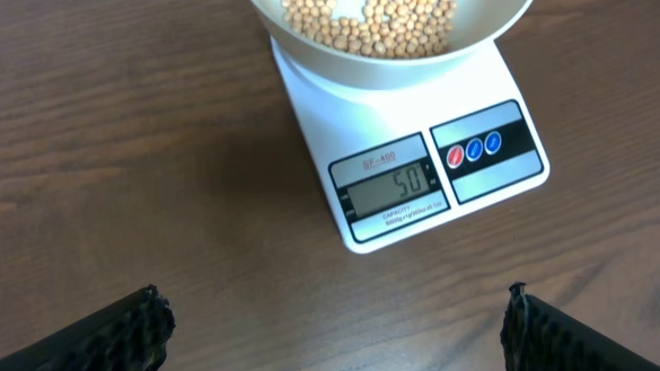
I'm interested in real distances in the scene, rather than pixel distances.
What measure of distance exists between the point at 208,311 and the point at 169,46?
195 millimetres

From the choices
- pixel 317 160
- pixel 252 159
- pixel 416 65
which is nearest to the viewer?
pixel 416 65

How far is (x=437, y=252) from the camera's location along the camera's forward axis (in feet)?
0.81

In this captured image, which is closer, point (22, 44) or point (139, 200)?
point (139, 200)

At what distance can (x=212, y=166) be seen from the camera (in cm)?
25.7

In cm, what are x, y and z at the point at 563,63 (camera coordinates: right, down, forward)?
(18.5, -9.6, 28.2)

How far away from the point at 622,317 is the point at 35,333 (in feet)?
1.24

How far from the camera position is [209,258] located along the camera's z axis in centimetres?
24.2

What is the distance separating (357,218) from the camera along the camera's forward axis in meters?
0.23

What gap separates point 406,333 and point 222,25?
260 mm

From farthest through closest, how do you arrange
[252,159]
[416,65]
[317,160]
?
1. [252,159]
2. [317,160]
3. [416,65]

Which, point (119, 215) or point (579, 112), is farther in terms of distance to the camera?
point (579, 112)

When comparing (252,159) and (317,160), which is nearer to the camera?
(317,160)

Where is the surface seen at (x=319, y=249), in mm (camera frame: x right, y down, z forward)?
(-7, 43, 245)

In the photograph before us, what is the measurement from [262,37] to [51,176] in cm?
17.7

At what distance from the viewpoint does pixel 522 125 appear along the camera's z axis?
248mm

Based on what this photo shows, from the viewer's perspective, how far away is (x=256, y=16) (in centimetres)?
28.5

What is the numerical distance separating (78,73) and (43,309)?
16.4cm

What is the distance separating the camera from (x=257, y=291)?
23.8cm

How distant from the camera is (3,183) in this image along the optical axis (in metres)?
0.25

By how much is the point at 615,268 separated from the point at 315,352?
0.21 m

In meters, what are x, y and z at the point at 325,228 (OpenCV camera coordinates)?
(-0.003, 0.029, 0.248)

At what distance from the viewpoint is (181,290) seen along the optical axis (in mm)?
238
